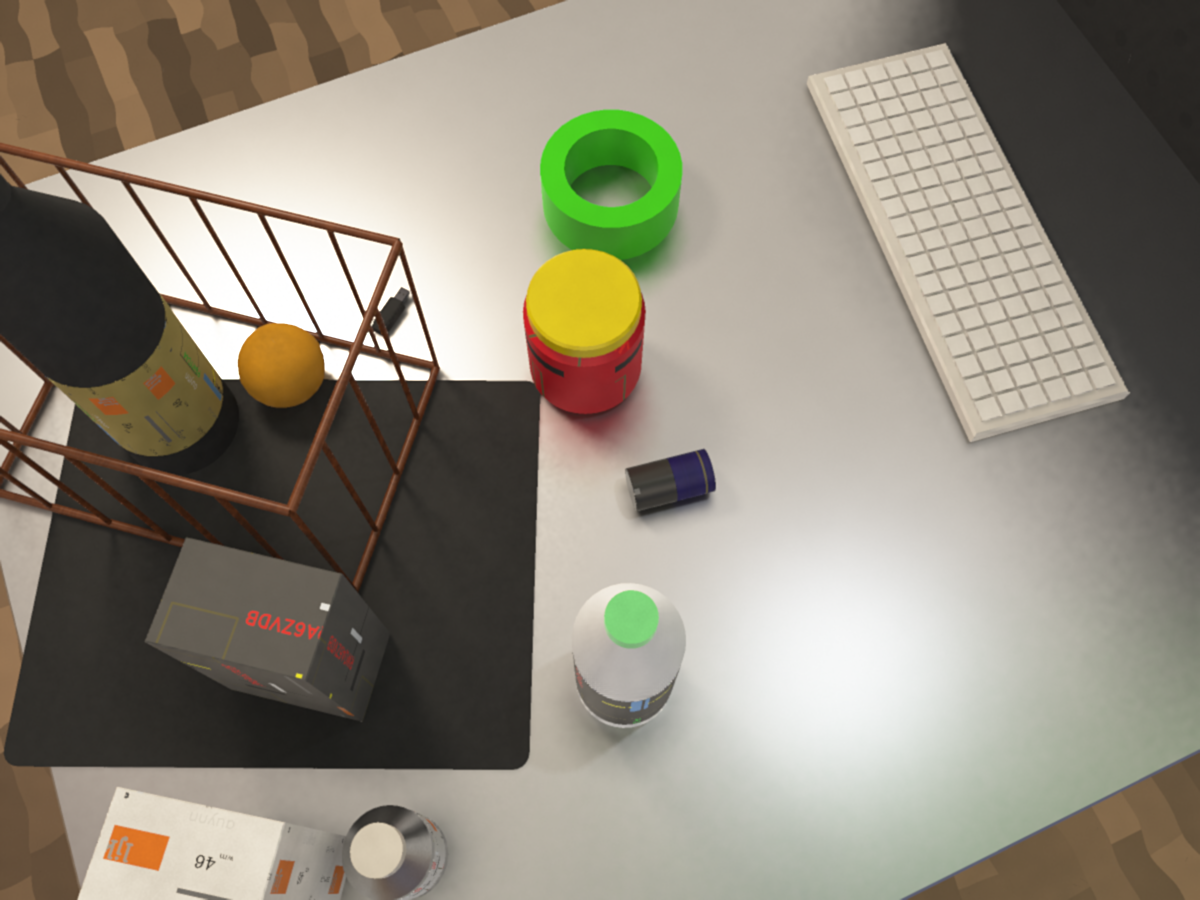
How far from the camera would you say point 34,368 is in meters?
0.828

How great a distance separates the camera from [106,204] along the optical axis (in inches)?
36.28

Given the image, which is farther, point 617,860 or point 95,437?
point 95,437

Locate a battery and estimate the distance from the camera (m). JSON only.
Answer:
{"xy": [670, 479], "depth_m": 0.794}

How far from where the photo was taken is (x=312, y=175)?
93.3 centimetres

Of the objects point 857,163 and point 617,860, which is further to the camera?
point 857,163

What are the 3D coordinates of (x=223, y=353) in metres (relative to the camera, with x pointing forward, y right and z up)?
(0.869, -0.300, 0.077)

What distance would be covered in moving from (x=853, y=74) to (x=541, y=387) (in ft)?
1.325

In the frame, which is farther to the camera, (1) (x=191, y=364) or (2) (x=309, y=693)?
(1) (x=191, y=364)

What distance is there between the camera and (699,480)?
0.797 meters

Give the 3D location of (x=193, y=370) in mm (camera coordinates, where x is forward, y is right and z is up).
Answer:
(751, -280, 55)

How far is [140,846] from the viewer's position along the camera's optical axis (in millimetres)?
561

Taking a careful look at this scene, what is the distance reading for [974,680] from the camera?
772mm

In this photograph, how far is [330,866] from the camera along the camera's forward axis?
67.6 cm

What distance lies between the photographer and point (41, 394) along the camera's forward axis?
0.846 metres

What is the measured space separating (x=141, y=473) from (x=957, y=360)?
0.590 metres

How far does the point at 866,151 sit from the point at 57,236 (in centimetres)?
62.9

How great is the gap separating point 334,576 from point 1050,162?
698 mm
